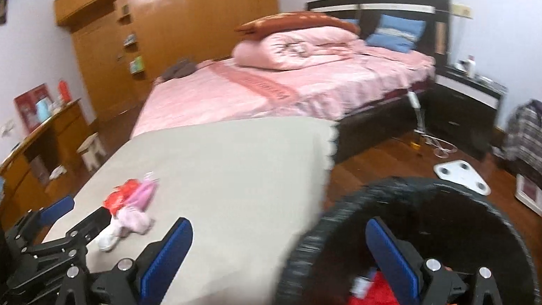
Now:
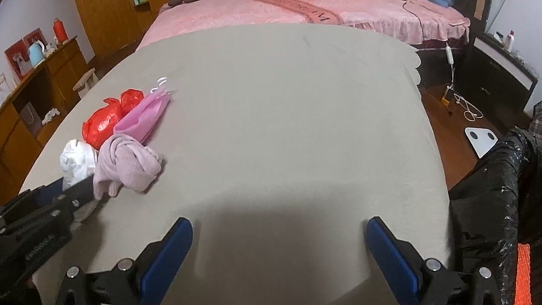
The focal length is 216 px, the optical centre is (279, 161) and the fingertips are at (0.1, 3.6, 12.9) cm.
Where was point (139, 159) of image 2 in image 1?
[138, 218]
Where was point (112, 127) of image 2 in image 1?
[121, 205]
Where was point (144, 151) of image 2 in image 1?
[142, 214]
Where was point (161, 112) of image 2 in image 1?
[152, 193]
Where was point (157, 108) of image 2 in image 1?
[149, 190]
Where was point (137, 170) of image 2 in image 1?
[138, 223]
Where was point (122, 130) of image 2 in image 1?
[127, 205]
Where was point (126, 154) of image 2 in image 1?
[132, 216]
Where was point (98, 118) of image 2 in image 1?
[111, 199]
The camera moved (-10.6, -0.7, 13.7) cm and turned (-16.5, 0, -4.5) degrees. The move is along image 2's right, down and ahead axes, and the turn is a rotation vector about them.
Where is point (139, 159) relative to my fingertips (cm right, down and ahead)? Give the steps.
Same point in image 1: (138, 218)
Lens distortion: too large to triangulate
Depth by eye ≈ 13.0 cm
Right of the camera ≈ -10.0 cm
Down from the camera ≈ -0.1 cm
From the fingertips = (right, down, depth) - fingertips = (-10.0, -0.1, 13.0) - (0.1, 3.6, 12.9) = (-10.1, -3.7, 0.1) cm
Would closing now pinch that exact spot? no
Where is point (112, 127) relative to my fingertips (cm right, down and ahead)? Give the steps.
Same point in image 1: (121, 205)
Lens distortion: too large to triangulate
Depth by eye ≈ 14.7 cm
Right of the camera ≈ -14.9 cm
Down from the camera ≈ -3.0 cm
From the fingertips = (right, down, depth) - fingertips = (-14.9, -3.0, 14.7) - (0.1, 3.6, 12.9) = (-15.0, -6.6, 1.8) cm
Would closing now pinch that exact spot? no
